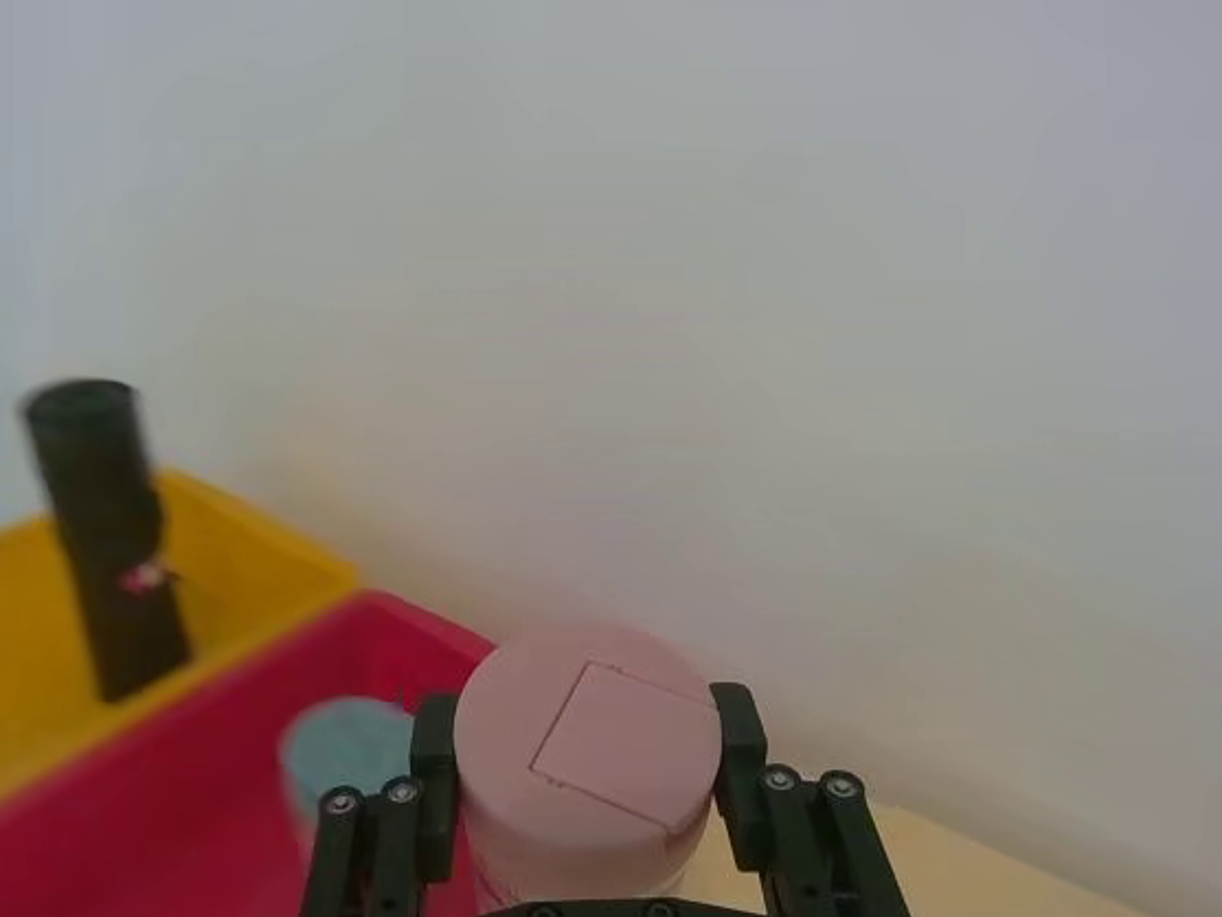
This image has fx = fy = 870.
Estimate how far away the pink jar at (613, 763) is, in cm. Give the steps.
Real span ~ 4.6 cm
Endpoints: (457, 763), (718, 763)
Span in the image = 718 - 457 = 261 px
Depth = focal length * real span / span in the image = 870 * 4.6 / 261 = 15.3 cm
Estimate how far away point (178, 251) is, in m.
0.530
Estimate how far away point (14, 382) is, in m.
0.749
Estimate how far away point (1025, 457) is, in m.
0.294
